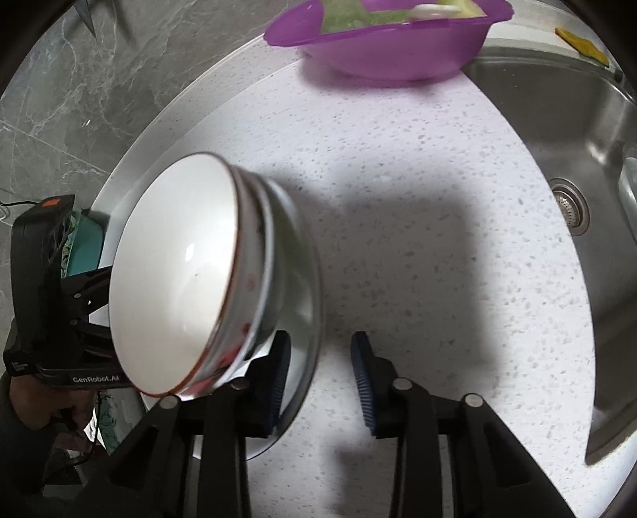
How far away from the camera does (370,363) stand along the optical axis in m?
0.085

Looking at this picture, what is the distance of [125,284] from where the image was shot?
4.85 inches

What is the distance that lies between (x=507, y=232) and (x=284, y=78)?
0.945 ft

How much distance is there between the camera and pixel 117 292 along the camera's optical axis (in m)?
0.119

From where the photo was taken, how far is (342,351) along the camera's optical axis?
0.423 feet

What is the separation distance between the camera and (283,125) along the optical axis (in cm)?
19.6

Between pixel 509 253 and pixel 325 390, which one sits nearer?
pixel 509 253

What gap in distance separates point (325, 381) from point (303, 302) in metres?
0.053

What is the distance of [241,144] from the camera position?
21.6 centimetres

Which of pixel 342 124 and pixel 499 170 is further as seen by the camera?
pixel 342 124

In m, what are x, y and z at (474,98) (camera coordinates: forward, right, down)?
(0.122, 0.121, -0.137)

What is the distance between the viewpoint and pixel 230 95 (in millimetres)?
260

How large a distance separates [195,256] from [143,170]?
36.8 centimetres

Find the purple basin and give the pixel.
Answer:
(382, 48)

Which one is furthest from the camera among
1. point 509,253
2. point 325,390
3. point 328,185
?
point 328,185

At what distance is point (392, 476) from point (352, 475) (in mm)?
24

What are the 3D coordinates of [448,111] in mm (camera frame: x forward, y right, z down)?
(130, 95, -120)

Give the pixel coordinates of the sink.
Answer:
(577, 167)

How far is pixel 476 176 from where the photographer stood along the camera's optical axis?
115mm
